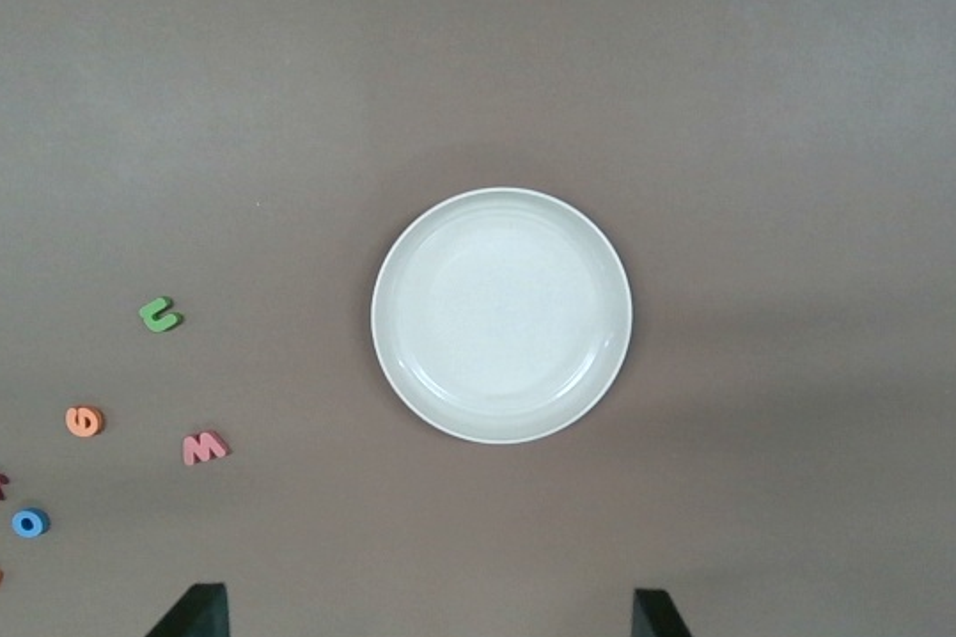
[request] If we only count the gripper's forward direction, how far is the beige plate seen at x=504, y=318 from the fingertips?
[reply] In the gripper's forward direction, the gap from the tips to the beige plate seen at x=504, y=318 measures 0.383 m.
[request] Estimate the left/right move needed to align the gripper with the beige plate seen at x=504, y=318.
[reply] Centering the tool tip on the beige plate seen at x=504, y=318 calls for a sideways translation of 0.032 m to the right.
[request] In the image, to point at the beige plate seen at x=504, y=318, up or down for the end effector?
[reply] To point straight at the beige plate seen at x=504, y=318, the robot's hand shifts in its camera picture up.
